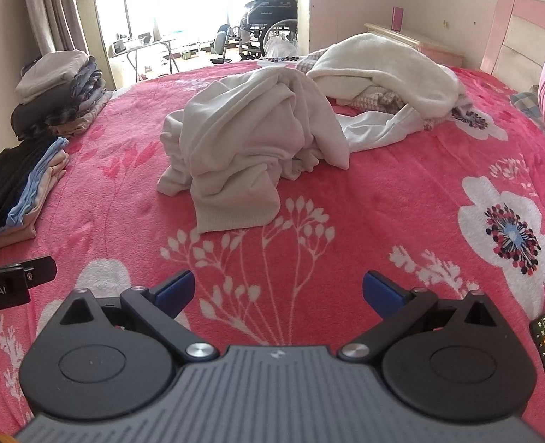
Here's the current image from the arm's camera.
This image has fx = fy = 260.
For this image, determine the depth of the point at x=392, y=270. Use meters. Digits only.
0.253
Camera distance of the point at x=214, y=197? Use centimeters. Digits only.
27.6
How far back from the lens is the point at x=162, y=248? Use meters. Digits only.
0.286
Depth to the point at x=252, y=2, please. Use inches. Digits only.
61.0
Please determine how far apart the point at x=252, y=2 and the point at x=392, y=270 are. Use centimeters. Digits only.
222.1
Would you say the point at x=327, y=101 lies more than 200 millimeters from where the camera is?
yes
